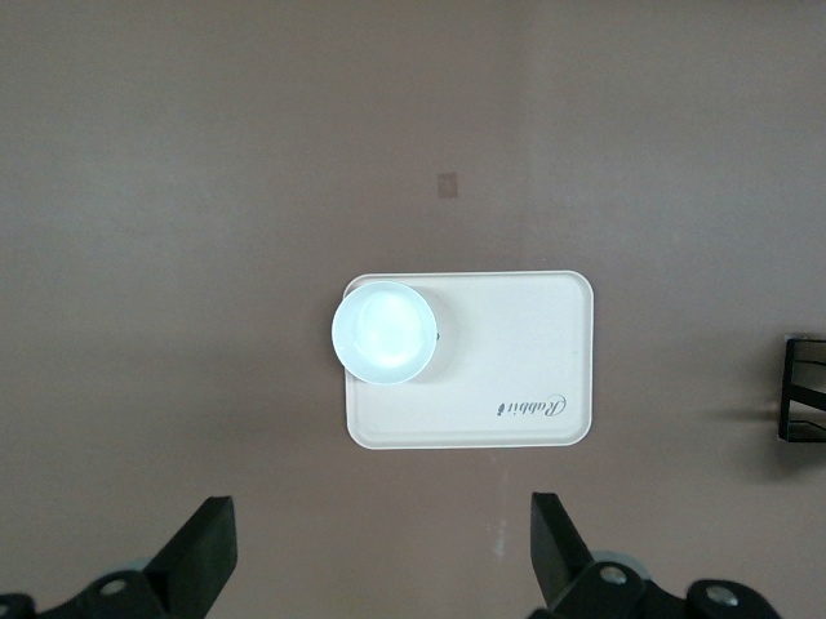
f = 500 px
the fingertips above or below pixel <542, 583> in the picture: above
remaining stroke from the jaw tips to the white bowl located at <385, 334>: 44 centimetres
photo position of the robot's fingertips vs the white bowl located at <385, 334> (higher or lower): lower
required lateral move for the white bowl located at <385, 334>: left
